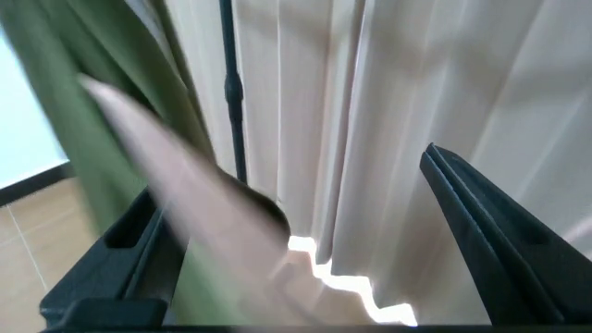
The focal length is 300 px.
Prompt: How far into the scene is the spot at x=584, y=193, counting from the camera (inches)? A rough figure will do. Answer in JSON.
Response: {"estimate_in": 18}

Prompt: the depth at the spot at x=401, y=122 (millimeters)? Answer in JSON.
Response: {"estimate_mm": 567}

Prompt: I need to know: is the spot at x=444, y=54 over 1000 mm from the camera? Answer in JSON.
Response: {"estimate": false}

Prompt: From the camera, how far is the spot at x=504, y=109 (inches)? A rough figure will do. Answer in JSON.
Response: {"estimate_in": 18}

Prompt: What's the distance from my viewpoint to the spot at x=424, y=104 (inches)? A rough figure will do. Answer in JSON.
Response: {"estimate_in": 21}

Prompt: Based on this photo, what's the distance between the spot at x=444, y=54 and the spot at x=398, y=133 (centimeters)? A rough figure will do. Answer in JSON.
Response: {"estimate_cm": 17}

